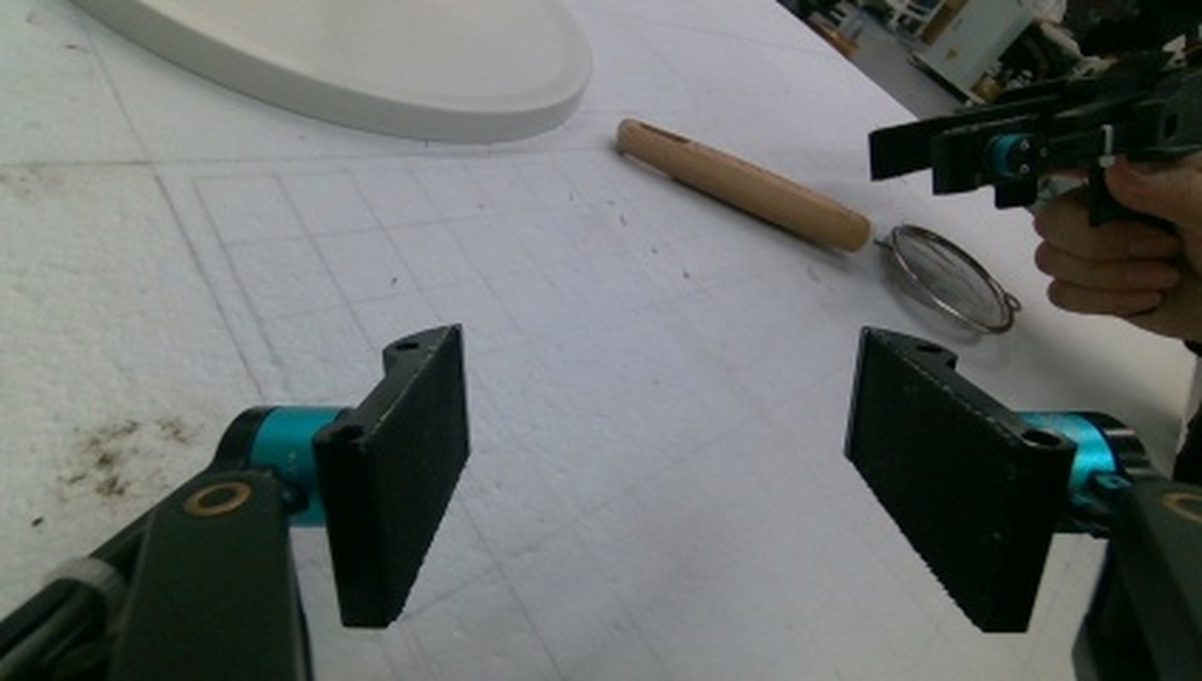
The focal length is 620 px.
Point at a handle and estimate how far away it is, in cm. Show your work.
Location: (766, 194)
Opposite edges: (620, 131), (867, 239)
Span in pixels = √((867 − 620)² + (239 − 131)²) = 270 px
Actual span ≈ 12.0 cm
Distance from the camera = focal length × actual span ÷ span in pixels = 620 × 12.0 ÷ 270 = 27.6 cm
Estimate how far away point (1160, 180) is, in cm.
24.4
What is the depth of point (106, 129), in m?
0.150
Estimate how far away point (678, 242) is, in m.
0.234
